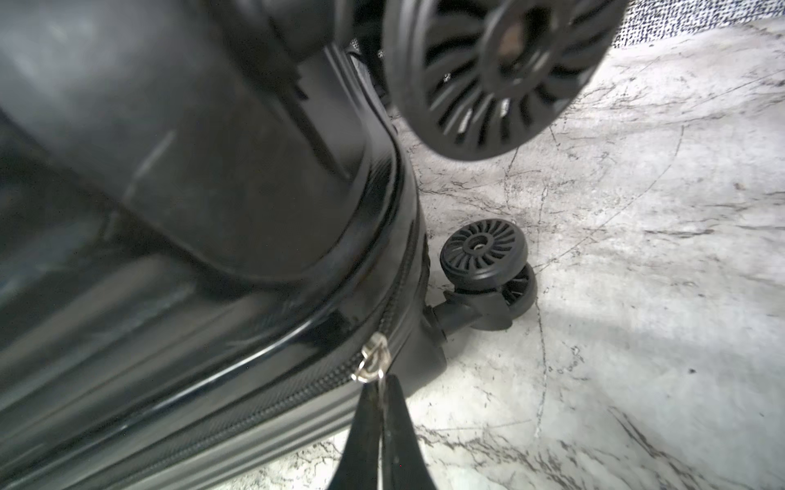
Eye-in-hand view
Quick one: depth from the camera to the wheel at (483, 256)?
Approximately 0.153 m.
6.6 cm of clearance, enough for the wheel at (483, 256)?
Yes.
